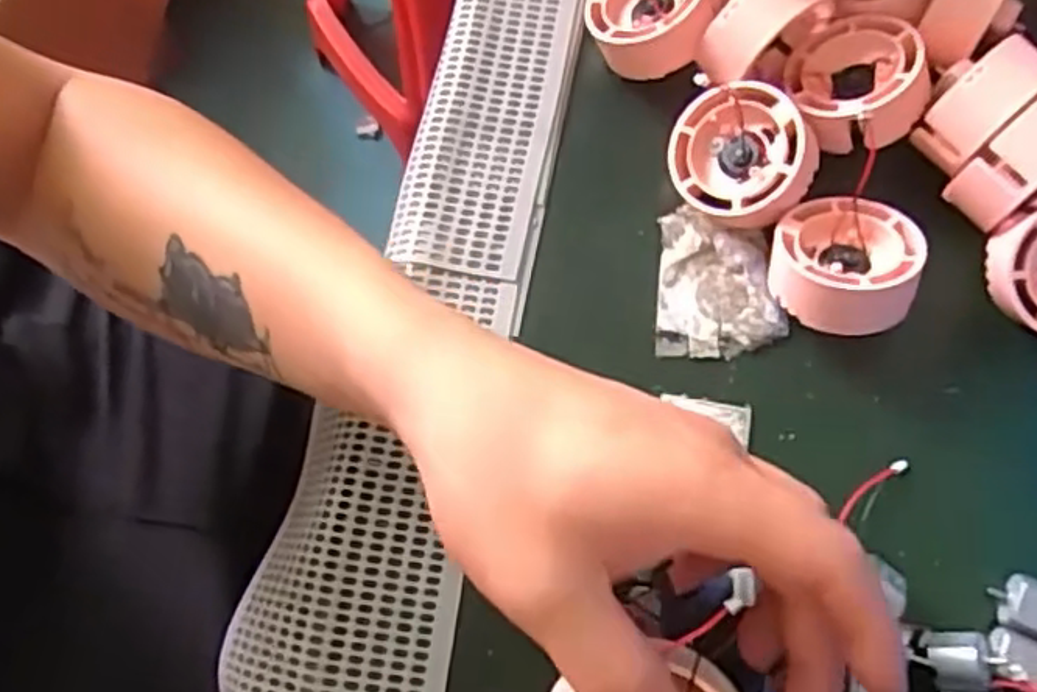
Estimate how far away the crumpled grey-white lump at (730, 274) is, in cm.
37.9
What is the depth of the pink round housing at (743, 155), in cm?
37.2
